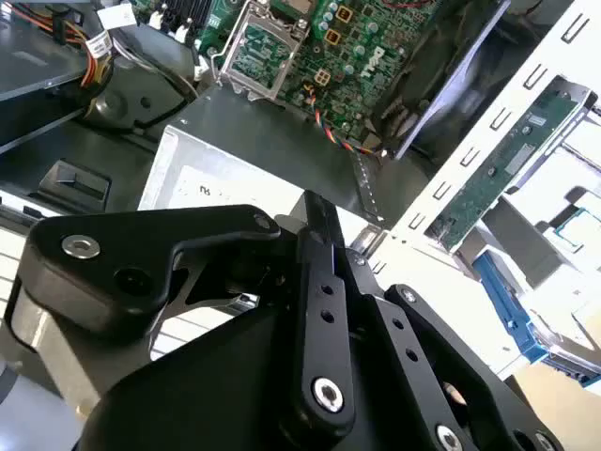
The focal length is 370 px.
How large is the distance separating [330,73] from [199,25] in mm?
113

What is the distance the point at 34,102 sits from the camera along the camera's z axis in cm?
24.6

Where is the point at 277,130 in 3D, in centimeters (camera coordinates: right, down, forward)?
(-1.7, -7.2, 28.4)

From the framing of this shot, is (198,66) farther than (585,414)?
No

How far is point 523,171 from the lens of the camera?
0.290 meters

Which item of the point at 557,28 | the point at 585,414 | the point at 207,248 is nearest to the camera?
the point at 207,248

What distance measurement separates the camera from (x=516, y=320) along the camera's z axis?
1.026 feet

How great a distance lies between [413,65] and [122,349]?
0.822 ft

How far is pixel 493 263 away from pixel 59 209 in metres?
0.375

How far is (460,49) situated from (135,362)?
202 millimetres

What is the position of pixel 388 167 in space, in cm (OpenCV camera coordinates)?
(7.2, -4.6, 30.0)

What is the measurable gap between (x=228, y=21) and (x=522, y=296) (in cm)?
35.4

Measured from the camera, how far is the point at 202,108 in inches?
9.56

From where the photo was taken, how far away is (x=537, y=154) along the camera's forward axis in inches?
11.17

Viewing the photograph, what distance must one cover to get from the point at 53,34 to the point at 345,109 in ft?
0.808

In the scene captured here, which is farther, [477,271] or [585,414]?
[585,414]

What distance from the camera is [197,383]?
0.061 metres

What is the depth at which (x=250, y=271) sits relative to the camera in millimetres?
108

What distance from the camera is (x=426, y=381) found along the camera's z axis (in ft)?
0.243

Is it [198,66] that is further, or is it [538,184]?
[538,184]

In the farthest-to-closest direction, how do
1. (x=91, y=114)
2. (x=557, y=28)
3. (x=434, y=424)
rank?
(x=91, y=114) → (x=557, y=28) → (x=434, y=424)

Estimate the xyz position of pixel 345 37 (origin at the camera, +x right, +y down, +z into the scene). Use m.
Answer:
(0.037, -0.154, 0.303)

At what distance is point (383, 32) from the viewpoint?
0.301 metres
